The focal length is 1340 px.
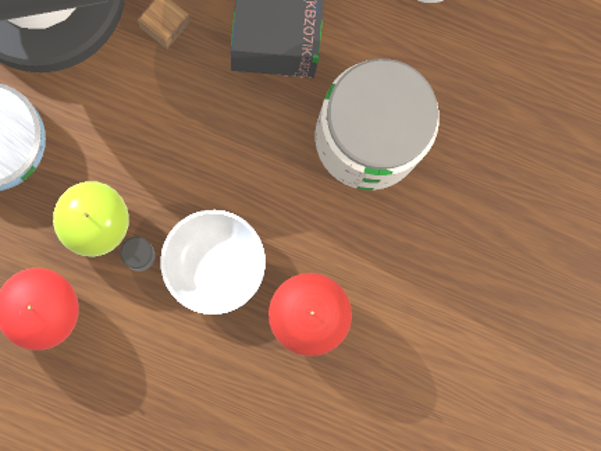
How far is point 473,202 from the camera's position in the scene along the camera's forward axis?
1.10 meters

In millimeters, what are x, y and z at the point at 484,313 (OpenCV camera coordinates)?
(149, 71, 1089)

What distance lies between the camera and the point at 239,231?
1.07 m

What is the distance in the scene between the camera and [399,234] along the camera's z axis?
3.584ft

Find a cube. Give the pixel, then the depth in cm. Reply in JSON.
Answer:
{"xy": [163, 20], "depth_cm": 107.1}

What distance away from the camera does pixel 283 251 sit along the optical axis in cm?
108.7

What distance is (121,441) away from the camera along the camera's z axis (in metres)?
1.07

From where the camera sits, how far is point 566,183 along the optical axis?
43.40 inches

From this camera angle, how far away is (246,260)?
1.08m

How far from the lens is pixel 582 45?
111.4 centimetres

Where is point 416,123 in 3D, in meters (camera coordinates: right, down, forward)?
(0.085, -0.075, 0.984)

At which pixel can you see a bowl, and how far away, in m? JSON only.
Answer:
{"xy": [213, 262], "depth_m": 1.080}
